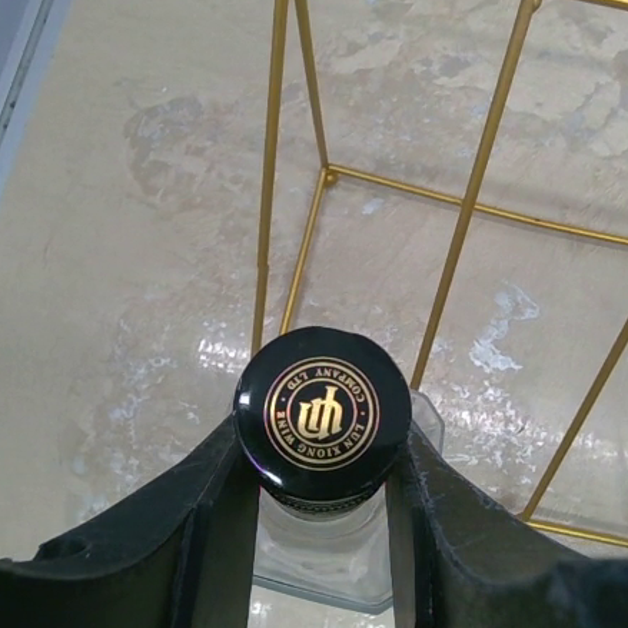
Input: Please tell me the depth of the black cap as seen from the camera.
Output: about 0.098 meters
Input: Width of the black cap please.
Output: about 0.028 meters
